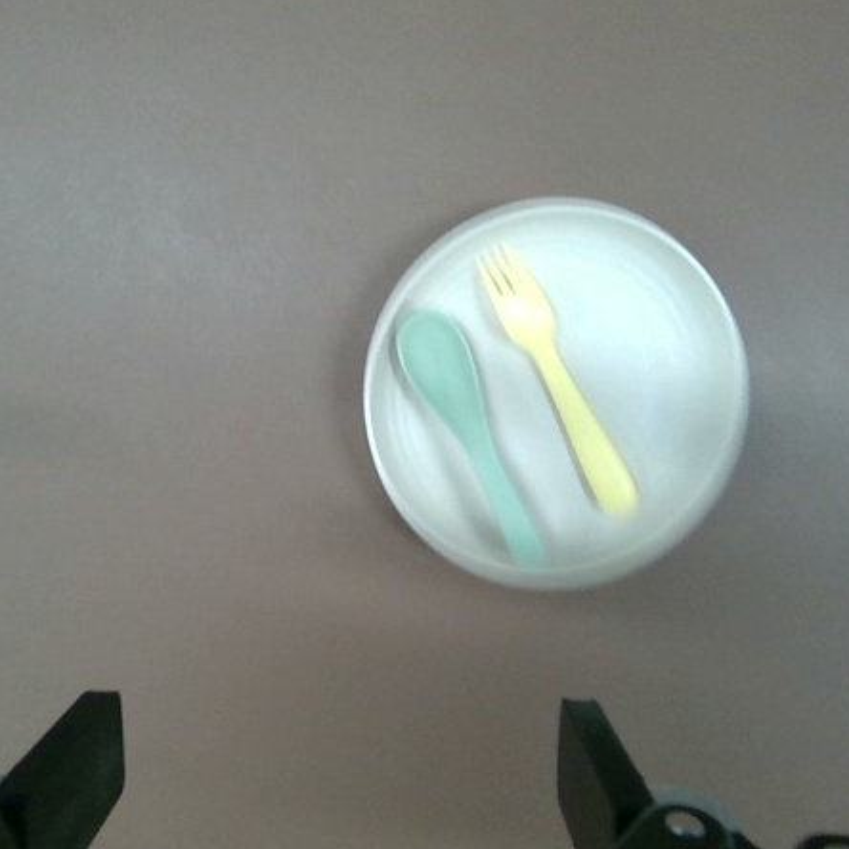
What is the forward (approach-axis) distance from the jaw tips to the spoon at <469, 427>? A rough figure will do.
0.25 m.
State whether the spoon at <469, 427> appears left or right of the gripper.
Right.
